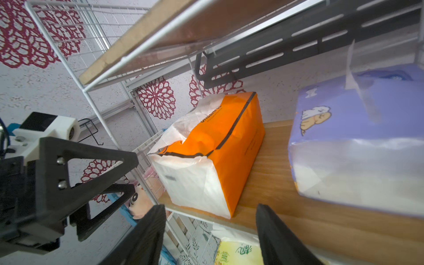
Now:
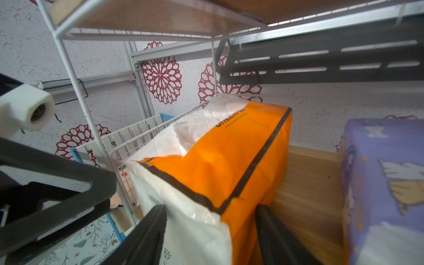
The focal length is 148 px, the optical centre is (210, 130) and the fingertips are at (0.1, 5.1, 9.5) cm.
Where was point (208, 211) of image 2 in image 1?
[200, 156]
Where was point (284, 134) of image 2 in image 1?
[250, 111]
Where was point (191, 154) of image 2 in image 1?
[188, 139]
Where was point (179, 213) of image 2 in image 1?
[184, 169]
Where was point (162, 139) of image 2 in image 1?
[167, 135]
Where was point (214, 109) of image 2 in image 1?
[202, 108]
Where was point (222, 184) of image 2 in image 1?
[208, 147]
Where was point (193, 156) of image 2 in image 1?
[190, 140]
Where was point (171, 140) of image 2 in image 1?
[174, 134]
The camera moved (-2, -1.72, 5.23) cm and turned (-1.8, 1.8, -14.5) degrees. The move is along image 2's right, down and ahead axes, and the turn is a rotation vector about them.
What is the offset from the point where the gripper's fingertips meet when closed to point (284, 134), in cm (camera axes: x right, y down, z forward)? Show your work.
Match in image 1: (250, 111)
Lens distortion: small
Corrected for the turn = (250, 111) rotated by (1.8, -1.8, 14.5) degrees = (249, 116)
Shift in x = 249 - 284 = -35 px
Pixels from centre = 249 - 210 = 39 px
Depth = (focal length * move right - pixels from centre * move ahead) / shift = (148 * (-2) - 39 * 5.23) / (-35) = (-296 - 203.97) / (-35) = -499.97 / (-35) = 14.3 cm
Right of the camera = (x - centre x) * depth / focal length = (284 - 210) * 14.3 / 148 = 7.2 cm
Down from the camera = (y - centre y) * depth / focal length = (134 - 130) * 14.3 / 148 = 0.4 cm
From the fingertips = (right, down, depth) - fingertips = (7.2, 0.4, 14.3) - (0.1, 5.1, 9.5) = (7.1, -4.7, 4.8) cm
Would closing now pinch that exact spot? no
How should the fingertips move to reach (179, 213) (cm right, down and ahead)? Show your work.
Match in image 1: (184, 169)
Lens distortion: small
Corrected for the turn = (184, 169) rotated by (1.8, -1.8, 14.5) degrees = (171, 156)
Shift in y = 156 - 213 = -57 px
Pixels from centre = 156 - 130 = 26 px
Depth = (focal length * move down - pixels from centre * move ahead) / shift = (148 * (-1.72) - 26 * 5.23) / (-57) = (-254.56 - 135.98) / (-57) = -390.54 / (-57) = 6.9 cm
Right of the camera: about -1.4 cm
Down from the camera: about 3.6 cm
From the fingertips = (right, down, depth) - fingertips = (-1.4, 3.6, 6.9) - (0.1, 5.1, 9.5) = (-1.5, -1.5, -2.6) cm
Would closing now pinch that exact spot? no
